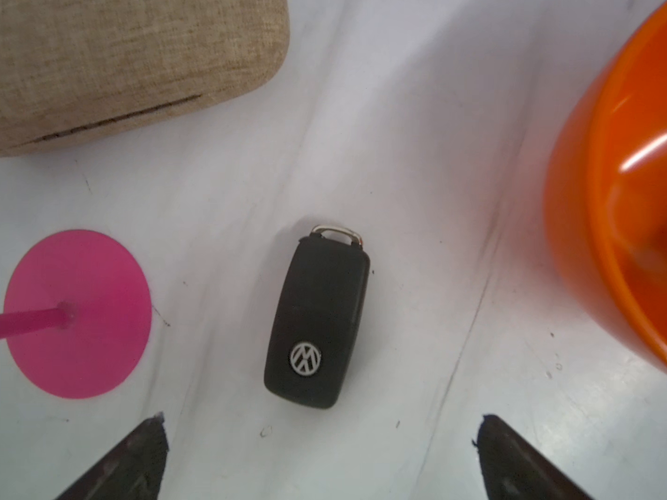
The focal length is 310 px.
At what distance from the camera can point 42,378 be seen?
138mm

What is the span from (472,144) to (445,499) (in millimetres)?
141

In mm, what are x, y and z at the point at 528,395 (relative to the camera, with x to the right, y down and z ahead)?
(80, 57, 136)

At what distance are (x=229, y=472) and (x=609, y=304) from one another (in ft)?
0.49

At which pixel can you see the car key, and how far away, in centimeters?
(317,319), 12.2 centimeters

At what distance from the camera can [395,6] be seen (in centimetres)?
14.1

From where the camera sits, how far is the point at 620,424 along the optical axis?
5.36 inches

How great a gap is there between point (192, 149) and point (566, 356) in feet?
0.59

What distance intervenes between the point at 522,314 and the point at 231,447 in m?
0.14

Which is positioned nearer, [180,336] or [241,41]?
[241,41]

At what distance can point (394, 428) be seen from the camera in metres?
0.14

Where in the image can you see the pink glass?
(95, 348)

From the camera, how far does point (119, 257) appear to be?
0.14 meters

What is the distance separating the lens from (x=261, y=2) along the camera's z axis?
4.50 inches

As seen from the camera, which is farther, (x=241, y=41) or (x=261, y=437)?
(x=261, y=437)

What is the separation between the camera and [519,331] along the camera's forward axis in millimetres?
137

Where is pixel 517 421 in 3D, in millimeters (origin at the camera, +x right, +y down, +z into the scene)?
(76, 67, 136)

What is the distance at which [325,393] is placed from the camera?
0.12 m
